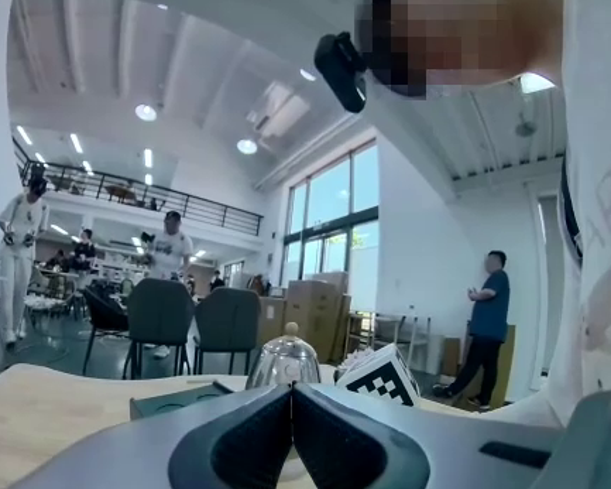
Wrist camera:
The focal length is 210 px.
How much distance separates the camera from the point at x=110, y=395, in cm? About 38.1 centimetres
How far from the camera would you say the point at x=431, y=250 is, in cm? About 308.3 centimetres
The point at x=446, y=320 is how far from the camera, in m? About 2.644 metres
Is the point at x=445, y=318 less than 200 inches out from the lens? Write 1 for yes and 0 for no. 1
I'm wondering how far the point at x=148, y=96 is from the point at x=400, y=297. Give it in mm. About 7692 millimetres
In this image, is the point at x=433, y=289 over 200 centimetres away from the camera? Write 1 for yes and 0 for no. 1
